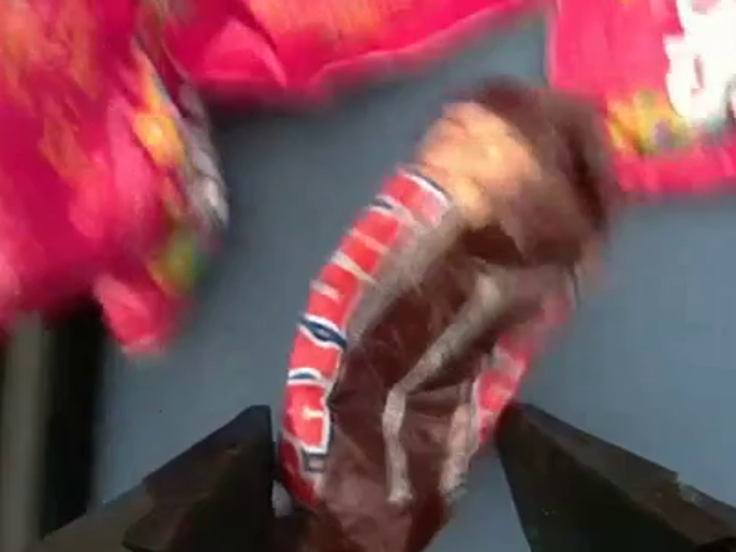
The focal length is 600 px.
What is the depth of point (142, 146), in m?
0.091
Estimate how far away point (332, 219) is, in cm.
11.6
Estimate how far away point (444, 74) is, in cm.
11.3
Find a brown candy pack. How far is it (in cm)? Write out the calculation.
Location: (442, 287)
Edge pixels: (315, 281), (509, 398)
Span in pixels = √((509 - 315)² + (398 - 281)²) = 227 px
True span ≈ 3.6 cm
Distance = focal length · true span / span in pixels = 600 · 3.6 / 227 = 9.5 cm
